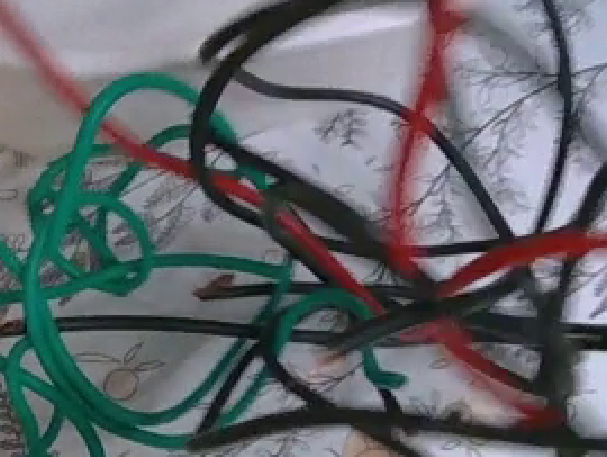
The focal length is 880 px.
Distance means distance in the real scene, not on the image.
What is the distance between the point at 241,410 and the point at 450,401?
5.6cm

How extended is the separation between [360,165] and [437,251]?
0.110 feet

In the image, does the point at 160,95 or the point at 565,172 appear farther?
the point at 565,172

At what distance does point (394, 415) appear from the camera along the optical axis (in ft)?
0.72

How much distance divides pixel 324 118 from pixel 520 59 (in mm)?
72

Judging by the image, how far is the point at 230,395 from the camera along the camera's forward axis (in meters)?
0.22

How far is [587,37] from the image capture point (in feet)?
0.96

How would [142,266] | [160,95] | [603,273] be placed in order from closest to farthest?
[160,95] < [142,266] < [603,273]

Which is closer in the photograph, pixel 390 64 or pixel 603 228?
pixel 390 64

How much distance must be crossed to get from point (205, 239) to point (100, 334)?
0.04 metres

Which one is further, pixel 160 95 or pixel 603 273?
pixel 603 273

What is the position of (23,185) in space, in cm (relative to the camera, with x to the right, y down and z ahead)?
(-7.2, -1.1, 22.7)

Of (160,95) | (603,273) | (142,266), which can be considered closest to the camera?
(160,95)

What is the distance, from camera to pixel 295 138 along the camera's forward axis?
251mm

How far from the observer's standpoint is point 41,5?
24.7cm

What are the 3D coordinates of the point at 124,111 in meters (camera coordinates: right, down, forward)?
(-0.041, -0.027, 0.201)

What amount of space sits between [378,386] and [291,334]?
1.05 inches

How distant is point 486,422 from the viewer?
229 millimetres

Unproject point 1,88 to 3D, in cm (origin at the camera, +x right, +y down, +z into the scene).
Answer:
(-6.3, -2.9, 18.3)

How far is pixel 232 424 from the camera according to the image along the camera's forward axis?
213mm

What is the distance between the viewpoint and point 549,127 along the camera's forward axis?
274 mm

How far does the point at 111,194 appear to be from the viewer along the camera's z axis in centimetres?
22.5

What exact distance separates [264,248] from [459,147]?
70 millimetres
